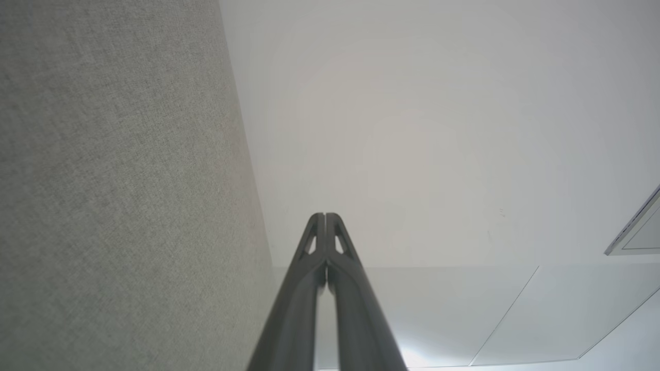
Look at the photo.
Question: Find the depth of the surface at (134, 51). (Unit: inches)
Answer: 6.7in

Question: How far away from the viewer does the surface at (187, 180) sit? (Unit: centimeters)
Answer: 22.7cm

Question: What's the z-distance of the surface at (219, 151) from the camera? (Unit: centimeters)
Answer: 29.4cm

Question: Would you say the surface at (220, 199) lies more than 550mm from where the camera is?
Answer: No

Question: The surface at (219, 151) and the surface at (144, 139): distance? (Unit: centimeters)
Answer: 11.6cm

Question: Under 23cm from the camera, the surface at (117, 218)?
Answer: Yes

